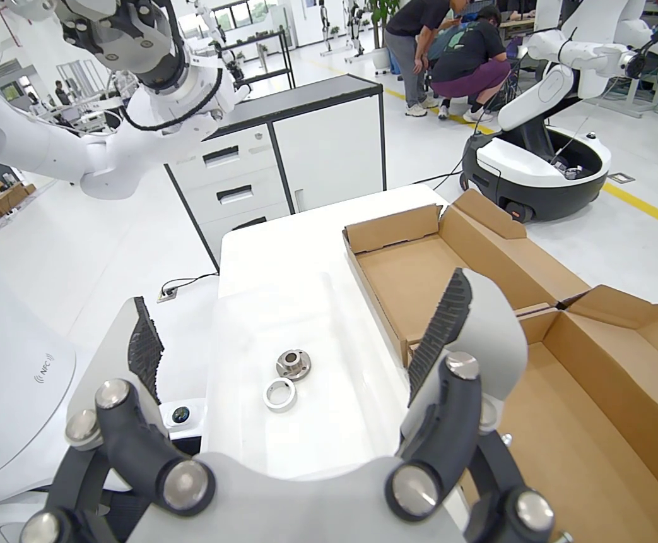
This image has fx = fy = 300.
depth of the flanged hub at <293, 361>: 48.0 cm
the point at <40, 485> distance to camera: 29.7 cm
the bench at <295, 261> depth (from camera): 70.4 cm
the point at <493, 261> depth: 54.7 cm
the point at <411, 462> camera depth: 6.2 cm
Euclidean the bench at <295, 261>–the flanged hub at <293, 361>: 28.1 cm
direct distance the point at <450, 192>–the point at <411, 462>: 230.9 cm
the point at <45, 94>-the point at <450, 192> closer to camera: the point at <450, 192>
